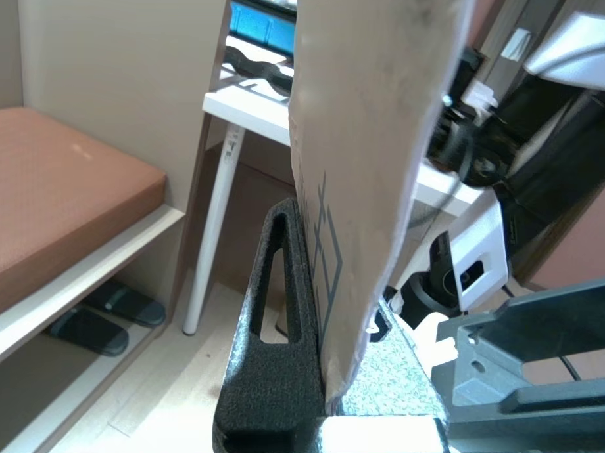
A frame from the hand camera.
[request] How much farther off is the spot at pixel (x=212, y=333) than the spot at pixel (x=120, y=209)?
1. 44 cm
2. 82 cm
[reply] 1.
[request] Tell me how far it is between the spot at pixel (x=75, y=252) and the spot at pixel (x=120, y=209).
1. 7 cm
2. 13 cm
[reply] 2.
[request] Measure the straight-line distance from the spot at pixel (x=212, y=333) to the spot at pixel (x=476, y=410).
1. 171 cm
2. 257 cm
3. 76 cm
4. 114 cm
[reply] 4.
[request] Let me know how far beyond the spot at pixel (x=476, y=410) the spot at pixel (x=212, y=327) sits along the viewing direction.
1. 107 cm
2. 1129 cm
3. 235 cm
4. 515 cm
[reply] 1.
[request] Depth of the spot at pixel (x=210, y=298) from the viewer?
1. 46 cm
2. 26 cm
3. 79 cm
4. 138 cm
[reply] 4.
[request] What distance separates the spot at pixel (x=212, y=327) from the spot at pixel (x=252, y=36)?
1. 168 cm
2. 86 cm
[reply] 2.
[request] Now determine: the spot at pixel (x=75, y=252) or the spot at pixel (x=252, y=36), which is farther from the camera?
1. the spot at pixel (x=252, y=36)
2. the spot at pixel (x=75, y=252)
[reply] 1.
